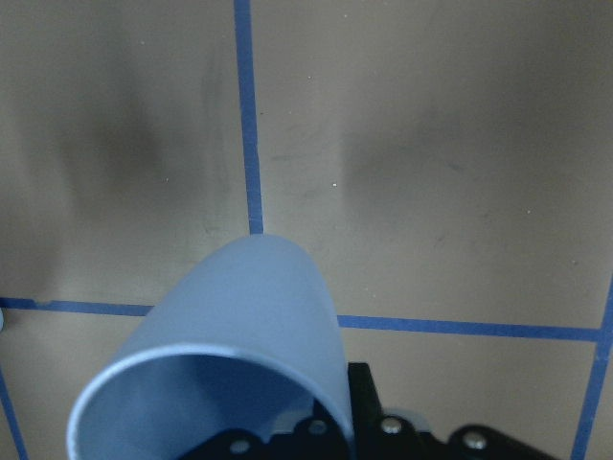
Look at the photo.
Which is closer: point x=193, y=322, point x=274, y=375?
Point x=193, y=322
Give the 3D distance separating point x=122, y=392 and point x=274, y=375. In centimeters, please.
~6.6 centimeters
How far apart are point x=574, y=383 and point x=27, y=361 in real space, point to point? In centimeters, please.
~43.6 centimeters
How far is point x=574, y=383 from me, looking through this camera? In centimeters, please.
~31.4 centimeters
